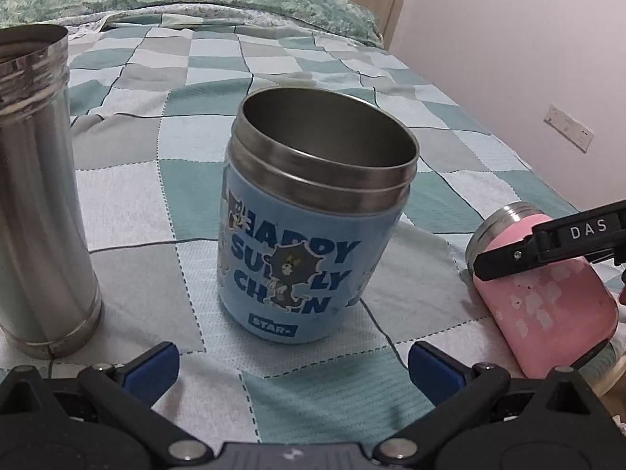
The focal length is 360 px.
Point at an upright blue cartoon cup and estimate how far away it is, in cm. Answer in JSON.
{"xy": [311, 233], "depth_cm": 12.8}
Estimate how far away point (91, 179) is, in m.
0.250
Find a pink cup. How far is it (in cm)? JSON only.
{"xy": [551, 304], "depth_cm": 17.3}
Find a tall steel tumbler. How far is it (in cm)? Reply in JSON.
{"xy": [2, 185], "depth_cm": 8.4}
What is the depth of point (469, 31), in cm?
144.1
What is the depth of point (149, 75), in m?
0.426
